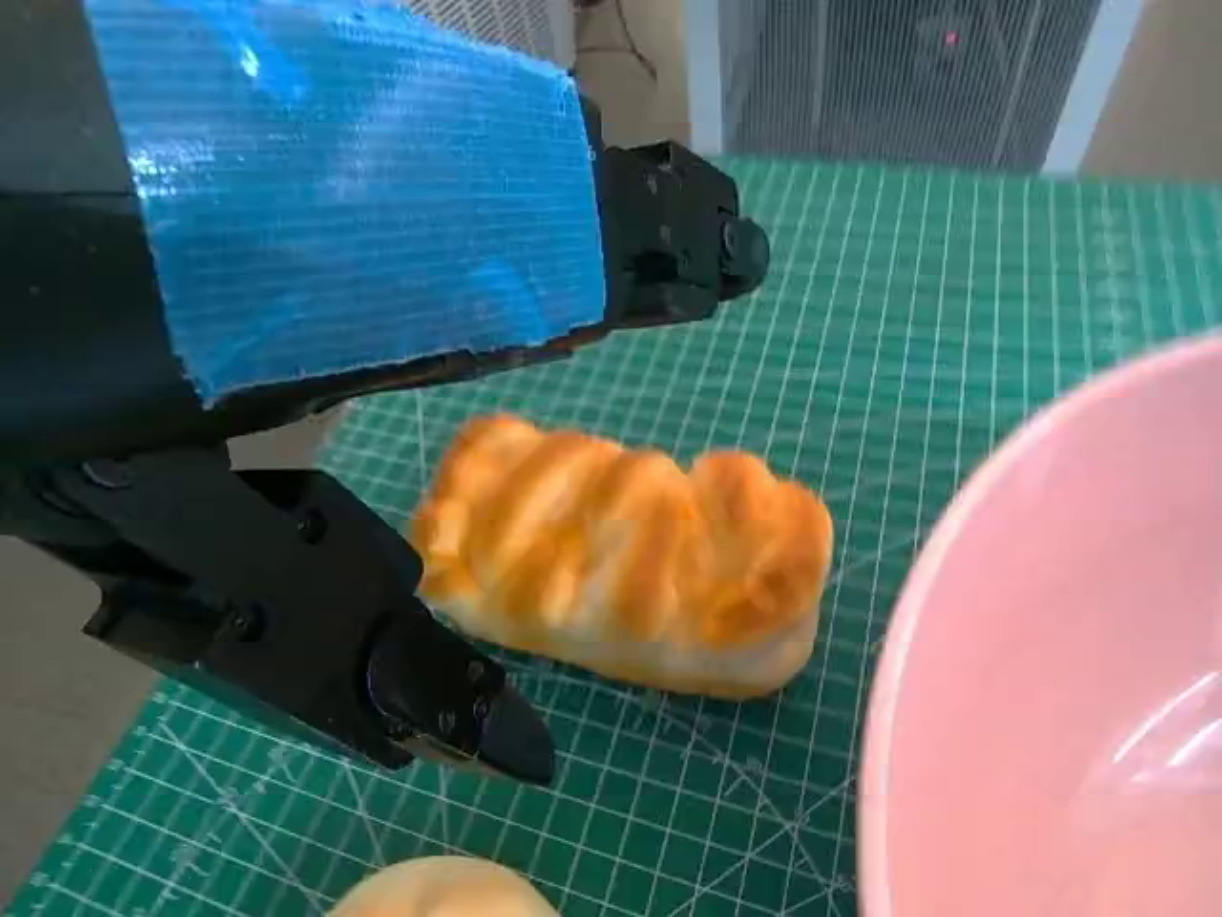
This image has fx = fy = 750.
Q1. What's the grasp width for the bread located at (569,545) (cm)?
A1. About 6 cm across.

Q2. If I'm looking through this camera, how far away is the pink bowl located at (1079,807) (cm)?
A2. Around 16 cm.

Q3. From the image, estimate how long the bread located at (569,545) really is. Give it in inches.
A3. Looks like 4 in.

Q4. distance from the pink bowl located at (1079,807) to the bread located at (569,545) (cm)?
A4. Around 13 cm, point to point.

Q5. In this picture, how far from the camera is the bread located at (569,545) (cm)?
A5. 19 cm or so.

